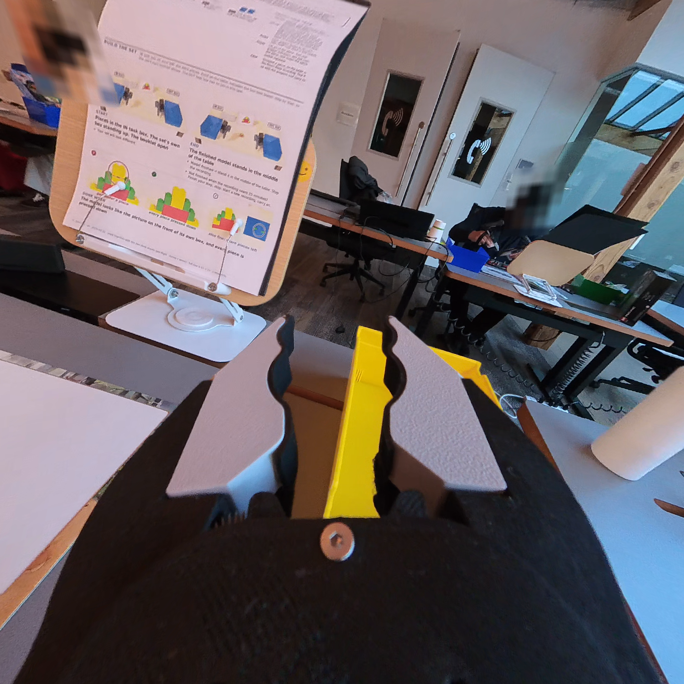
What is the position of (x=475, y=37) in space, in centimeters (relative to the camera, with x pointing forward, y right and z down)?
(312.6, 145.0, -331.6)

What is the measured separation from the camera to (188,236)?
37.7 centimetres

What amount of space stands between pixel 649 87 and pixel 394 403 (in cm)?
494.4

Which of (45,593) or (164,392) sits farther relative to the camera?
(164,392)

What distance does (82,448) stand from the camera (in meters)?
0.301

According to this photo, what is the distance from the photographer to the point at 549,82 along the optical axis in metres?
3.212

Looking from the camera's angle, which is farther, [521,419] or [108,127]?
[521,419]

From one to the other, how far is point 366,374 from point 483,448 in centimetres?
43.7

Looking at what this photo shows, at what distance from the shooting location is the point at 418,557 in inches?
1.89

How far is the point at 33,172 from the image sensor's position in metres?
2.234

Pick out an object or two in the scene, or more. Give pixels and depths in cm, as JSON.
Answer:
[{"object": "document stand", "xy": [294, 203], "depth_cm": 35.9}, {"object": "puzzle board", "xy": [55, 444], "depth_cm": 29.8}, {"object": "person", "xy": [485, 237], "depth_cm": 174.0}, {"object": "white paper roll", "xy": [644, 433], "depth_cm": 43.0}]

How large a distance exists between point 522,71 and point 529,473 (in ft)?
15.666

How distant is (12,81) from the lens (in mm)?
1668

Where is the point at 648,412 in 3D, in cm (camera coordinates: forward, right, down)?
(43.0, 45.9, 10.5)

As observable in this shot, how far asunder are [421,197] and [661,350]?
117.05 inches

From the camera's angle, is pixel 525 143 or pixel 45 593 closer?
pixel 45 593

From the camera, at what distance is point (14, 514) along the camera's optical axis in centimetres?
24.4

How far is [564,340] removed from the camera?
3.056m
